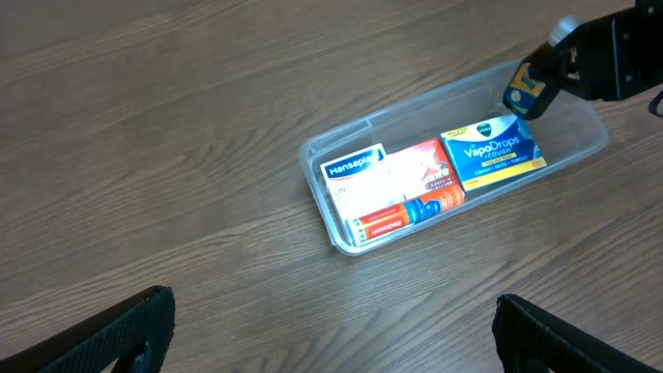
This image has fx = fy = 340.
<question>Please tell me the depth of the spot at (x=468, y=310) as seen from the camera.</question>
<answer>Looks like 405 millimetres.</answer>
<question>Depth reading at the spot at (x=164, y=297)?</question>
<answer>It's roughly 91 millimetres from the lens.</answer>
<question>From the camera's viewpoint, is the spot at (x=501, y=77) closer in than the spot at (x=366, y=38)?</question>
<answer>Yes</answer>
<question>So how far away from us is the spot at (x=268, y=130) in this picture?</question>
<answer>It's 472 millimetres away.</answer>
